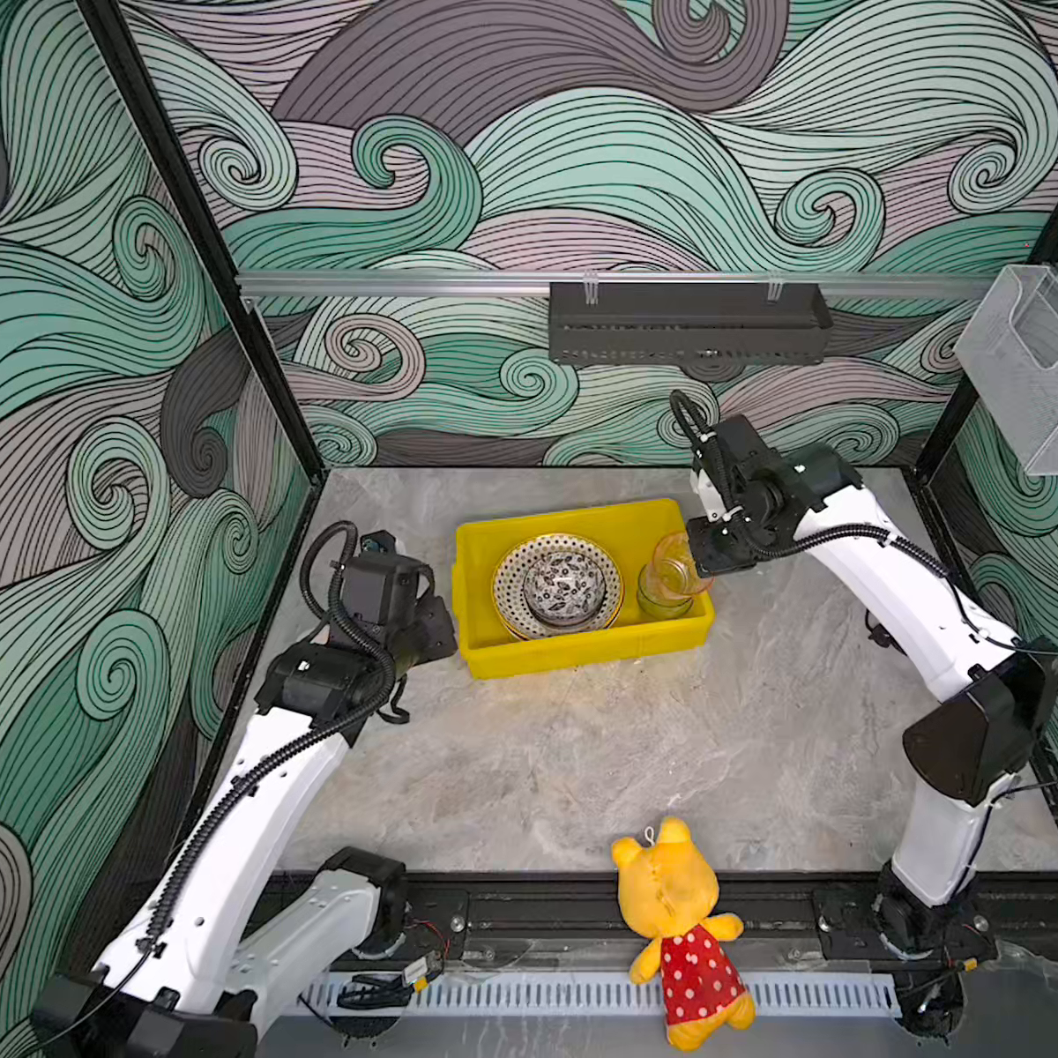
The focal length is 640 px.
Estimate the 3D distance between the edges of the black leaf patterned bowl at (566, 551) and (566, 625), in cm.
10.9
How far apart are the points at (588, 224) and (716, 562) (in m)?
0.52
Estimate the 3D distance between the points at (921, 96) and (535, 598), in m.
0.82
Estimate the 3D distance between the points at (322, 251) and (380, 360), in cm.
19.8
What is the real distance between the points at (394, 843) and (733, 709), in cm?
48.9
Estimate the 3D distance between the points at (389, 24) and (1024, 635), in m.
1.21
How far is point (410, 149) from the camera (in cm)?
83.5
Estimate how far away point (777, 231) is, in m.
0.93
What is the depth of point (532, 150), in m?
0.84
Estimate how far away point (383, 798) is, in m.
0.85
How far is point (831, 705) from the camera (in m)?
0.93
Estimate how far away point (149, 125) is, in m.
0.79
